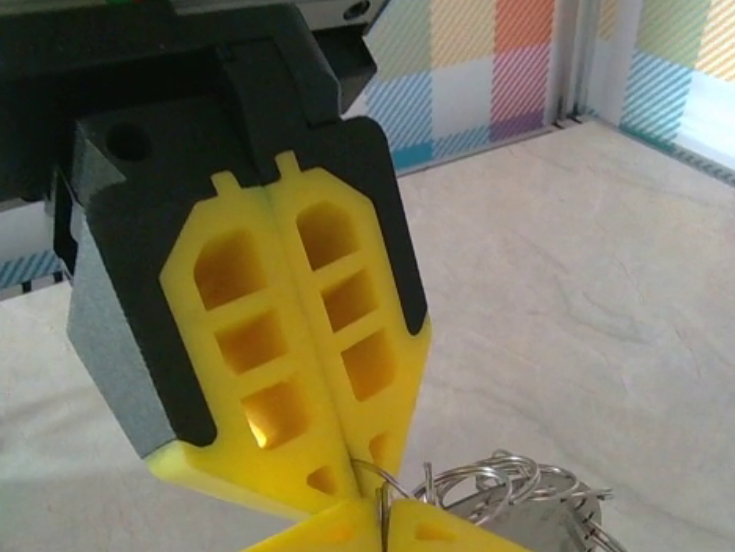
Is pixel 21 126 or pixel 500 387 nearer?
pixel 21 126

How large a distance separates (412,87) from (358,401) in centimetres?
67.5

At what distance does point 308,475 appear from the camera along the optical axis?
3.98 inches

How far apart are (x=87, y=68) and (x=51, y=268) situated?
24.24 inches

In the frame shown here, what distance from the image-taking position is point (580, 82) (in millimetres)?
813

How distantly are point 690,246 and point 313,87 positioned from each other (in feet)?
1.715

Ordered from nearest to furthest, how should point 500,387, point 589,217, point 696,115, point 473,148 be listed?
point 500,387 < point 589,217 < point 696,115 < point 473,148

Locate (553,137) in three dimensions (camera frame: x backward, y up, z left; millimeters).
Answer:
(-730, 162, -219)

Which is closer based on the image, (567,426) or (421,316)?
(421,316)

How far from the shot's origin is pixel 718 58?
24.92 inches

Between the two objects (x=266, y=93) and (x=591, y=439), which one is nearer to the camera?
(x=266, y=93)

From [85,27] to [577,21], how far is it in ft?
2.613

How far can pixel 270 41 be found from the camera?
0.101 meters

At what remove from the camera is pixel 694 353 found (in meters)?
0.433

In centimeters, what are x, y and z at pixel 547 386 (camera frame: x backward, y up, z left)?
(-41.9, -7.6, -12.4)

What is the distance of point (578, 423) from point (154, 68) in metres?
0.365

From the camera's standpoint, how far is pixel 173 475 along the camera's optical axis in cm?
9.4

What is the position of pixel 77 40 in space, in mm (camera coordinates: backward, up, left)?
(-85, 32, 39)

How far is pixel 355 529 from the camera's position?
0.080m

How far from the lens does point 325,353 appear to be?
10.2 centimetres

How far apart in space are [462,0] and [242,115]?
0.685 meters

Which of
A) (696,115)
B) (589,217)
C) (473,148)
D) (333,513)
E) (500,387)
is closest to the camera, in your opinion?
(333,513)

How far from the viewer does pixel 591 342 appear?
450 mm
